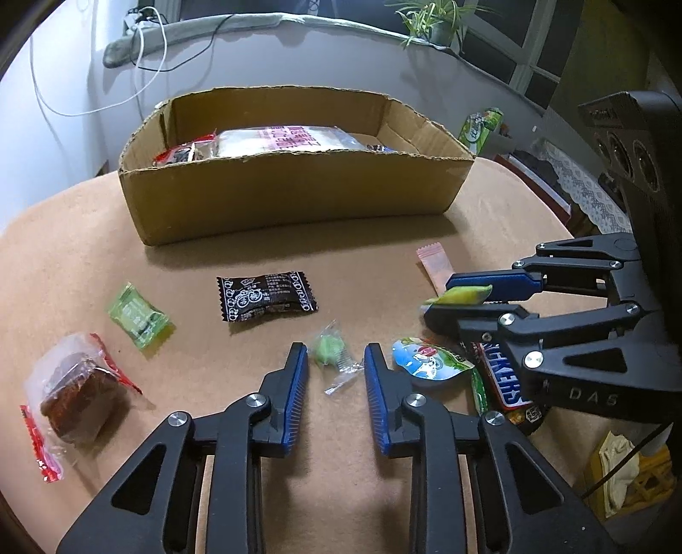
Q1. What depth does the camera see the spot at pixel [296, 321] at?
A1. Its depth is about 137 mm.

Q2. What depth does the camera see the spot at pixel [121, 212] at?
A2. Its depth is about 160 mm.

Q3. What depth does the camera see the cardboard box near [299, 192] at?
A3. Its depth is about 150 mm.

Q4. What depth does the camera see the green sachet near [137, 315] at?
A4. Its depth is about 113 mm.

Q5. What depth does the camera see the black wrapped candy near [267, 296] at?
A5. Its depth is about 131 mm.

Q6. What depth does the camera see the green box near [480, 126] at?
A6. Its depth is about 659 mm.

